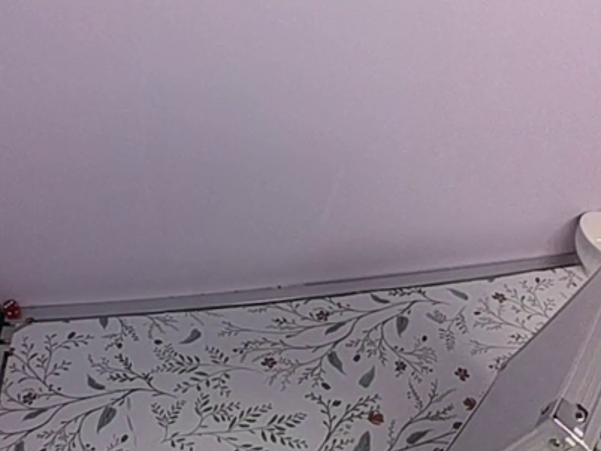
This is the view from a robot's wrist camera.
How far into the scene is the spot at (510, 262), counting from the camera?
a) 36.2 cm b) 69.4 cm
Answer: b) 69.4 cm
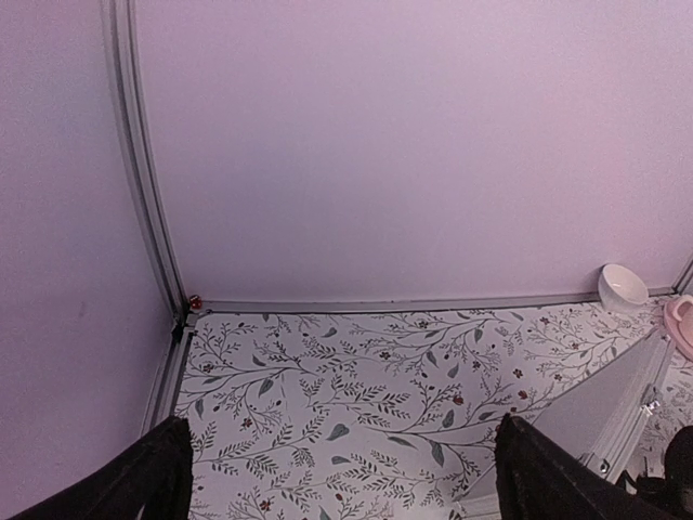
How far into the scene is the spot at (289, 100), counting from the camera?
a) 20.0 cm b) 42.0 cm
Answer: b) 42.0 cm
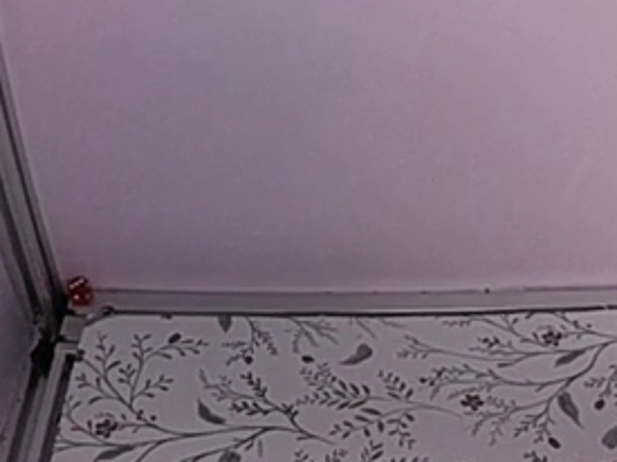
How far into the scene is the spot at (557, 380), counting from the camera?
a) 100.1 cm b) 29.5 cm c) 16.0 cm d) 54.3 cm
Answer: d) 54.3 cm
